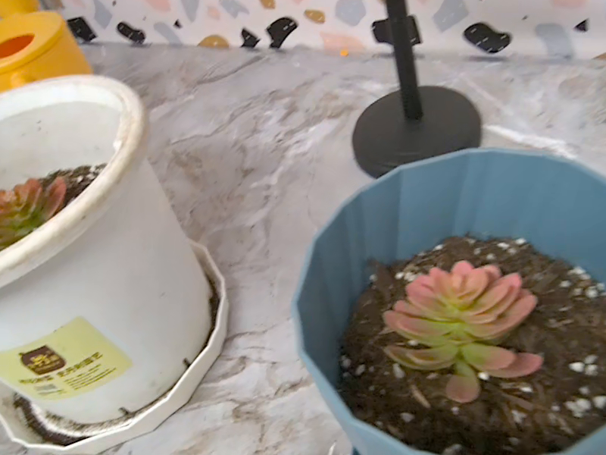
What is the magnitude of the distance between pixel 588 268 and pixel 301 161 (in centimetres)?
29.5

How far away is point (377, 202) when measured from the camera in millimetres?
228

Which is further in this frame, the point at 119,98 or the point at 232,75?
the point at 232,75

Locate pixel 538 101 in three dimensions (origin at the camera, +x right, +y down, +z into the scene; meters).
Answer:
(0.207, -0.102, 0.440)

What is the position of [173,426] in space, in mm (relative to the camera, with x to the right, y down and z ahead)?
(-78, 116, 315)

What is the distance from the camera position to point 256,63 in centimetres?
62.2

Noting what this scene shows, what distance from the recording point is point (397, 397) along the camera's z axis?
0.622 ft

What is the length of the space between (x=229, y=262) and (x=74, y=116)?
13.6 cm

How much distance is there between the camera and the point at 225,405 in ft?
1.032

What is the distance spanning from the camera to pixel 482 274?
0.653 feet

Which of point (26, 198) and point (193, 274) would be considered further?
point (193, 274)

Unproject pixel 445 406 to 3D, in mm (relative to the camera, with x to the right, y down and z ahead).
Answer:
(54, 63, 181)

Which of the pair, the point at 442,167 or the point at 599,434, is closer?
the point at 599,434

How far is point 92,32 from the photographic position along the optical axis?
0.815 m

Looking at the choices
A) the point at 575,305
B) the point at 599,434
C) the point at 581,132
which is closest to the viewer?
the point at 599,434

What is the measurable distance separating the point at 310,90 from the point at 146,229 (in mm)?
308

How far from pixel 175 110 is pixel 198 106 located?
2.9cm

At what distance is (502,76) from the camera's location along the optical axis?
0.477 m

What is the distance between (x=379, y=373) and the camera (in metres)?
0.202

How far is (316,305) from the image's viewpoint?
0.204 meters

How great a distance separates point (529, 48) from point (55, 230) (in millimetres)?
476

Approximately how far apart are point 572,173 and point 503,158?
2.9 cm

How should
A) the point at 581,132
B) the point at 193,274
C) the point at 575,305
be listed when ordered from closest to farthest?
the point at 575,305 < the point at 193,274 < the point at 581,132
